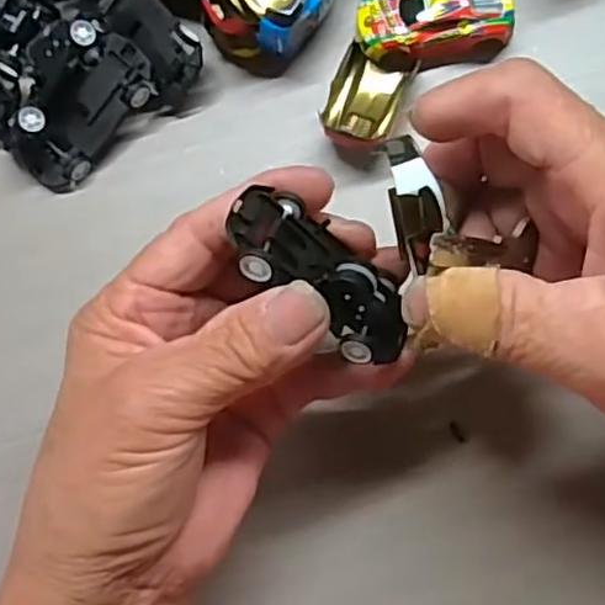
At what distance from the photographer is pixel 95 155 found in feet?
0.991

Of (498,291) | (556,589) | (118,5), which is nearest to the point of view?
(498,291)

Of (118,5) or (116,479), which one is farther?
(118,5)

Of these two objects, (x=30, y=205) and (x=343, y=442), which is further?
(x=30, y=205)

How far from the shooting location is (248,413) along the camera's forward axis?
236mm

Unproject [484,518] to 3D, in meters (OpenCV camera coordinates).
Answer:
(0.069, 0.080, 0.270)

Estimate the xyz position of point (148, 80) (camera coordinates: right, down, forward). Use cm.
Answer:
(-5.9, -8.9, 29.6)

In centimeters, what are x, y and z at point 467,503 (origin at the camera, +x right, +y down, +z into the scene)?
(6.3, 7.4, 27.2)

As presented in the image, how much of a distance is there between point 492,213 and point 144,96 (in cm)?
15.4

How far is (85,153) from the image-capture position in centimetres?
30.1

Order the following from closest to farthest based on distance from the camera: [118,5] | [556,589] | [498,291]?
[498,291] → [556,589] → [118,5]

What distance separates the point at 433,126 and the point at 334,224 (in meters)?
0.047

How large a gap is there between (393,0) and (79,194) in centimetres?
14.9

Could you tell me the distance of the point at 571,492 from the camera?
0.856ft

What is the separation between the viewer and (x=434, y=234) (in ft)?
0.612

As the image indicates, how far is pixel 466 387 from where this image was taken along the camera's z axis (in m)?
0.269

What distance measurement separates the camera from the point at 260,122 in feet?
0.987

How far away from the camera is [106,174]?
0.306 m

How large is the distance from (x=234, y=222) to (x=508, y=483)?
0.145 m

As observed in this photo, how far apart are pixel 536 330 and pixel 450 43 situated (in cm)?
15.9

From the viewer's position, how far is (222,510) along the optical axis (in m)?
0.226

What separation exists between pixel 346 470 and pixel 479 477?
0.050m
